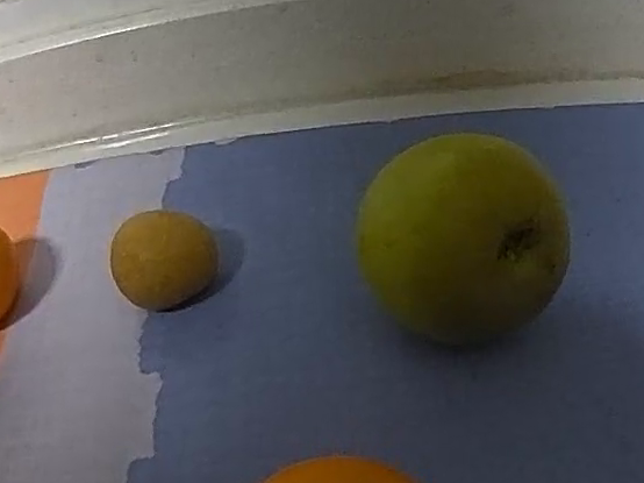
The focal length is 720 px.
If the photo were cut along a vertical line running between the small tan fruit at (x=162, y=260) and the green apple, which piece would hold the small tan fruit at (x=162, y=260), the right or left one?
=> left
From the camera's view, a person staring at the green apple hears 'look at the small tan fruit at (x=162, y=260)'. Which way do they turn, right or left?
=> left
